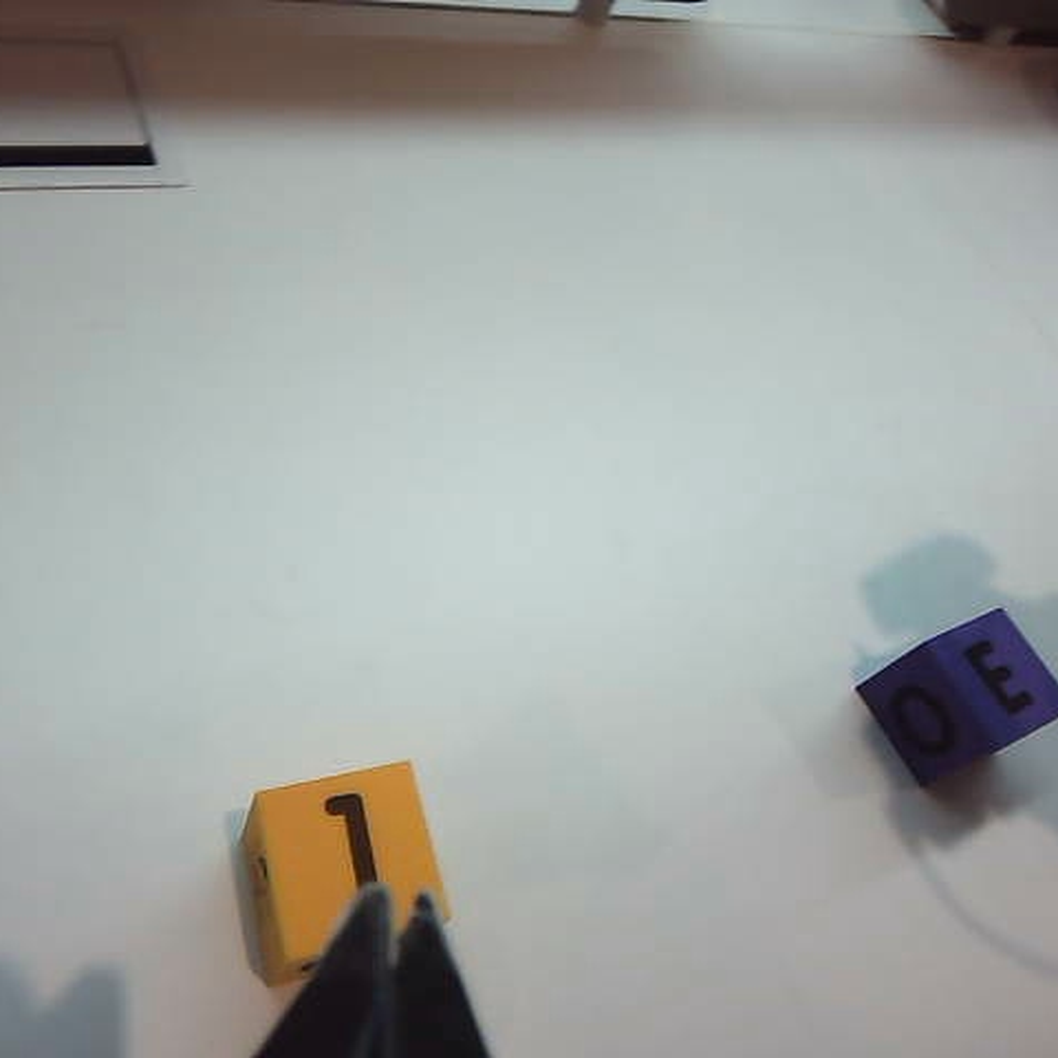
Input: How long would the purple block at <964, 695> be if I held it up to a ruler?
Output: About 72 millimeters.
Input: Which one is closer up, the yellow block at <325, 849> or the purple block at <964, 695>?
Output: the yellow block
